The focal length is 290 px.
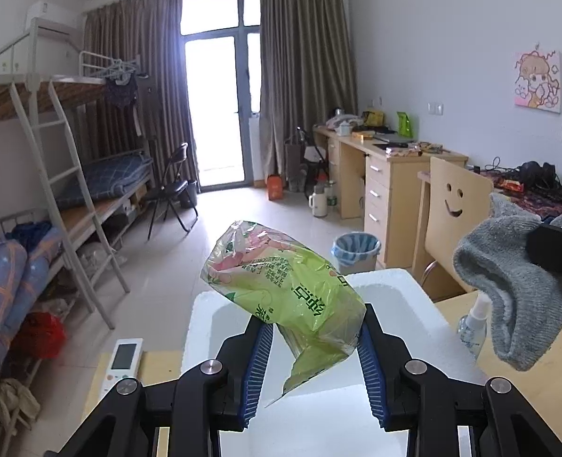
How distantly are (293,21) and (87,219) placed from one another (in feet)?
9.611

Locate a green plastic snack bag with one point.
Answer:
(284,289)

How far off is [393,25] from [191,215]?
2669 mm

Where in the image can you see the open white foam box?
(310, 436)

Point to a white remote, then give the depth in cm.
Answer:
(121, 363), 32.1 cm

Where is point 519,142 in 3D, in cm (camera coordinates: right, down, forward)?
(115.2, -43.9, 101.8)

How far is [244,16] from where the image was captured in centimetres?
280.4

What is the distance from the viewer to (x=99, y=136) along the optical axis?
9.803ft

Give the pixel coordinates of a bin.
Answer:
(356,250)

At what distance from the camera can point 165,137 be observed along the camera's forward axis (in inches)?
121.82

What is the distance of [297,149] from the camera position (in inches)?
116.64

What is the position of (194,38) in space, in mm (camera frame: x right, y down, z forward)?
(-1099, -2264, 2840)

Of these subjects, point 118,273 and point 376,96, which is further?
point 376,96

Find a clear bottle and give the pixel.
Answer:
[473, 325]

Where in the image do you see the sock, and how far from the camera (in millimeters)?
[509,286], 83 millimeters

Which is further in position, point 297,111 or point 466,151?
point 297,111

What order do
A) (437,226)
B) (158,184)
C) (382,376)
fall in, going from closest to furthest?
(382,376) → (437,226) → (158,184)

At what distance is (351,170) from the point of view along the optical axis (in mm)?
2320

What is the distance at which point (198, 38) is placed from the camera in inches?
112.24

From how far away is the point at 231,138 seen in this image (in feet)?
11.217

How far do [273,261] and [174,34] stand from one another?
3641 millimetres

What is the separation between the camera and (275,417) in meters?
0.245

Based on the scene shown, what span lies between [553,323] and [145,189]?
3.368 meters
